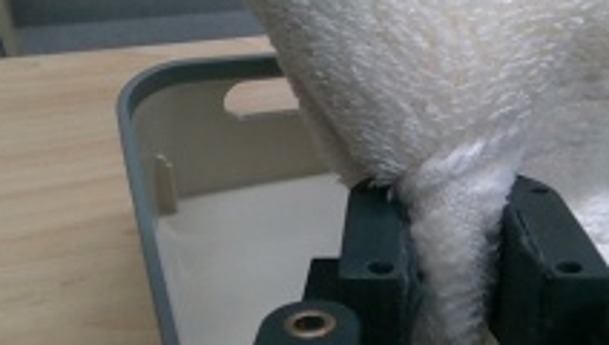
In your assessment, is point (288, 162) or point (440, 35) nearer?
point (440, 35)

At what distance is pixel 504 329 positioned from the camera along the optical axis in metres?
0.087

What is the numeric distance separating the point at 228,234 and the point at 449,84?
0.274 m

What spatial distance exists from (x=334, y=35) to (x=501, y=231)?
0.038 meters

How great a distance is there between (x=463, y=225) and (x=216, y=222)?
27.5 cm

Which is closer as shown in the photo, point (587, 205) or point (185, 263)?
point (587, 205)

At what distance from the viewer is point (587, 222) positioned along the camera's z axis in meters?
0.115

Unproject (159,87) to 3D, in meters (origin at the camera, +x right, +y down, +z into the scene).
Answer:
(-0.070, -0.041, 0.317)

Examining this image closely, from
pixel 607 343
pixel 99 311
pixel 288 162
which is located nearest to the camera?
pixel 607 343

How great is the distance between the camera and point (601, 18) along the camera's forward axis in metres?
0.097

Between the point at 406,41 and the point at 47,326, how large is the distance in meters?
0.273

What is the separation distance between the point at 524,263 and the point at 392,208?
0.067 ft

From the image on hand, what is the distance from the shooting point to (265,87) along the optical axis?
1.194 ft

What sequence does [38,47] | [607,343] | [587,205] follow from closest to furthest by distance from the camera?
[607,343], [587,205], [38,47]

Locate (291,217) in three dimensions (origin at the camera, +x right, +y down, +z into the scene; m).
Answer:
(-0.007, 0.026, 0.364)

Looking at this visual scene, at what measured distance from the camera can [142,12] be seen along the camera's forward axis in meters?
1.601

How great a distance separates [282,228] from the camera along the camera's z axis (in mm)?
357

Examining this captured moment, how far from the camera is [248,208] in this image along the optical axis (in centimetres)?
36.5

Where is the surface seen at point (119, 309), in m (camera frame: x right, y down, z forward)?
(-0.089, 0.067, 0.316)

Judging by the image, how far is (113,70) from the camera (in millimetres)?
461

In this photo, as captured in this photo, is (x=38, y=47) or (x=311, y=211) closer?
(x=311, y=211)

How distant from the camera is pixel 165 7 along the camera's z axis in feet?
5.337
